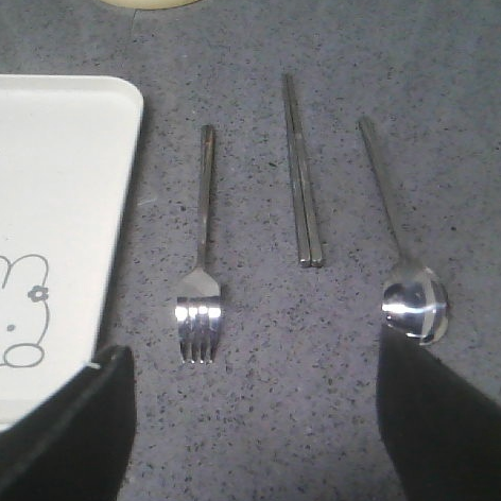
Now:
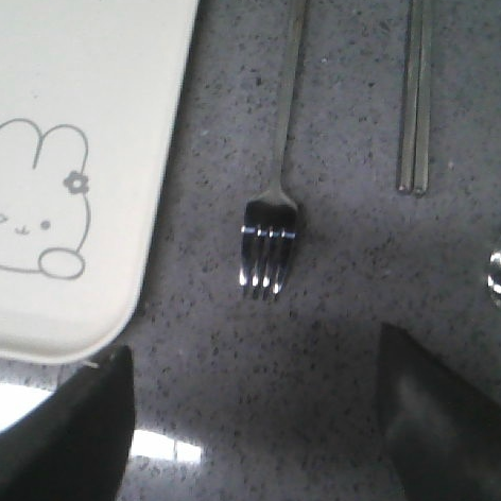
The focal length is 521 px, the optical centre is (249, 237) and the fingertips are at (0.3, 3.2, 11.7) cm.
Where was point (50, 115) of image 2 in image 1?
[18, 249]
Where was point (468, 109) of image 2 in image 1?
[344, 206]
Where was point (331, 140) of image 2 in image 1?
[244, 239]
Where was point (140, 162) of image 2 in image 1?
[91, 272]
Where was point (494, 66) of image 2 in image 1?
[357, 178]
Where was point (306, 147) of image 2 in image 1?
[225, 245]
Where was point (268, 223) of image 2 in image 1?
[197, 298]
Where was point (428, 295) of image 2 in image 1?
[340, 337]
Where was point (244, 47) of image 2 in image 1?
[170, 189]
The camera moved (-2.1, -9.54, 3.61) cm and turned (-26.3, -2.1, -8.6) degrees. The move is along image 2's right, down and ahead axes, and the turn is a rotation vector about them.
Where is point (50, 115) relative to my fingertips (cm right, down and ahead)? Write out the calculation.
In image 1: (18, 249)
Lens distortion: small
Corrected for the turn = (18, 249) rotated by (26.3, 2.1, 8.6) degrees = (35, -42)
Disparity in y = -42 - 115 = -157 px
Pixels from centre = -42 - 237 = -279 px
Depth = (focal length · move down - pixels from centre · move ahead) / disparity = (521 · (-9.54) - (-279) · 3.61) / (-157) = (-4970.34 - (-1007.19)) / (-157) = -3963.15 / (-157) = 25.2 cm
Right of the camera ≈ -9.5 cm
Down from the camera ≈ -5.8 cm
Offset = (right, down, depth) - fingertips = (-9.5, -5.8, 25.2) - (0.3, 3.2, 11.7) = (-9.8, -9.0, 13.5) cm
Between the fingers? no
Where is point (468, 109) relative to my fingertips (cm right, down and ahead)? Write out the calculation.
In image 1: (344, 206)
Lens distortion: small
Corrected for the turn = (344, 206) rotated by (26.3, 2.1, 8.6) degrees = (403, -41)
Disparity in y = -41 - 109 = -150 px
Pixels from centre = -41 - 237 = -278 px
Depth = (focal length · move down - pixels from centre · move ahead) / disparity = (521 · (-9.54) - (-278) · 3.61) / (-150) = (-4970.34 - (-1003.58)) / (-150) = -3966.76 / (-150) = 26.4 cm
Right of the camera ≈ 11.0 cm
Down from the camera ≈ -6.4 cm
Offset = (right, down, depth) - fingertips = (11.0, -6.4, 26.4) - (0.3, 3.2, 11.7) = (10.7, -9.6, 14.7) cm
Between the fingers? no
